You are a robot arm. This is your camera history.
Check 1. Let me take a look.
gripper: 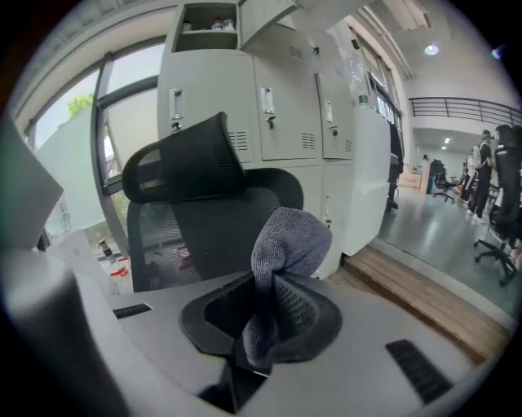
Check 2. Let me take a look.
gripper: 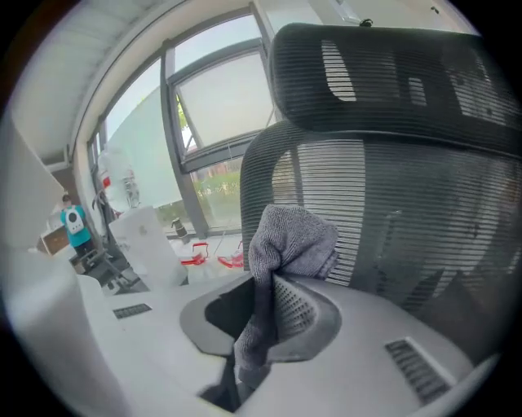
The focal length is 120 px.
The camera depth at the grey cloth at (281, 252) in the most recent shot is 10 centimetres.
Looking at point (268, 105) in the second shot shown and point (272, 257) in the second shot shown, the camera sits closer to point (272, 257) in the second shot shown.
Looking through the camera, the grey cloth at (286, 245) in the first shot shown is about 10 centimetres away.
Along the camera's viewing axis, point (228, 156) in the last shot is 88 centimetres out.
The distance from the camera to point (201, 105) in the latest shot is 82 centimetres.
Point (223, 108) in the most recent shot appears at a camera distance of 83 centimetres.
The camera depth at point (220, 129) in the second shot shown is 90 centimetres.
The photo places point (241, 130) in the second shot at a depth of 90 centimetres.
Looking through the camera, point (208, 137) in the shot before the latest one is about 17 centimetres away.
